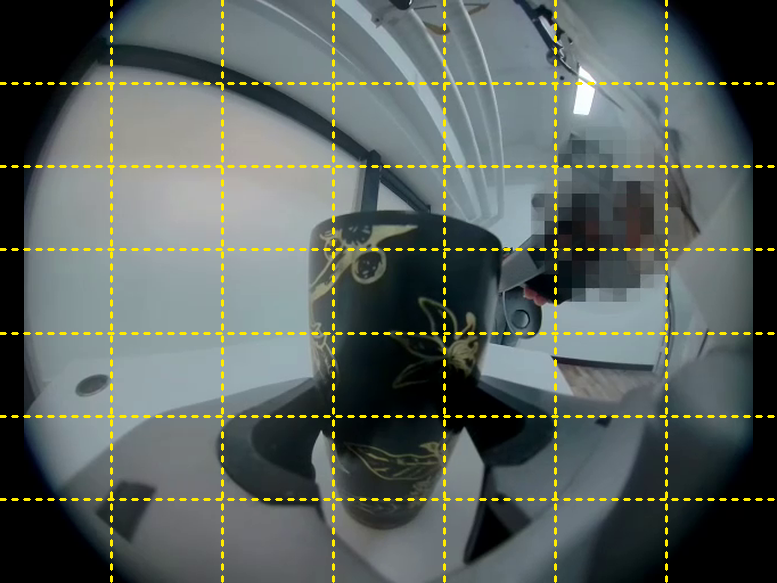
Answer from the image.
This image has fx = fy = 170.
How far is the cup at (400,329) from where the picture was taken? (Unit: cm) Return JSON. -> {"estimate_cm": 6.4}
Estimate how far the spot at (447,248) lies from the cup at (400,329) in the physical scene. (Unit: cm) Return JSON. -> {"estimate_cm": 3.5}
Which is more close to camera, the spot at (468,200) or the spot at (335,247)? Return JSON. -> {"estimate": "spot at (335,247)"}
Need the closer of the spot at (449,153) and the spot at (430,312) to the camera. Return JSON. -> {"estimate": "spot at (430,312)"}
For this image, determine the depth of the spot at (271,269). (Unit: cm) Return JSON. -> {"estimate_cm": 65.4}
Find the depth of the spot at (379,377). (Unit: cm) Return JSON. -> {"estimate_cm": 6.7}
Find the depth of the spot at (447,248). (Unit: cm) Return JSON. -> {"estimate_cm": 6.1}
